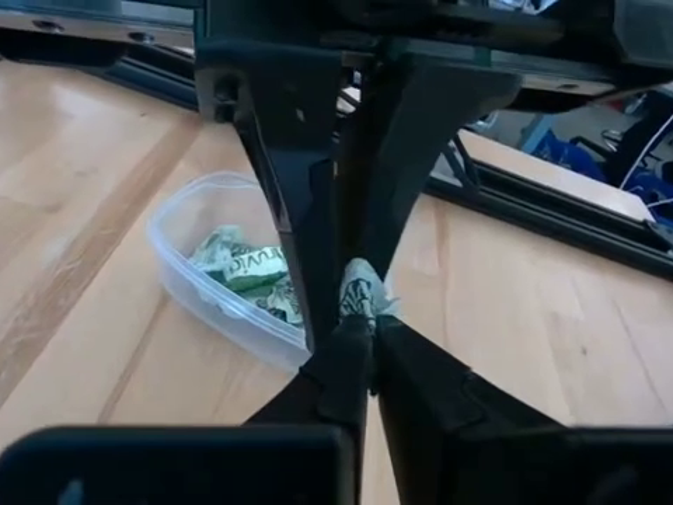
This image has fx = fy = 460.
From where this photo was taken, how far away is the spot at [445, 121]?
Approximately 11.9 cm.
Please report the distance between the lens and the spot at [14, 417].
Approximately 20.4 cm.
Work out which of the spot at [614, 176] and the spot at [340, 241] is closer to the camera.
The spot at [340, 241].
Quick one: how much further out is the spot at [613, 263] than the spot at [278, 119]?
Approximately 38.0 cm.
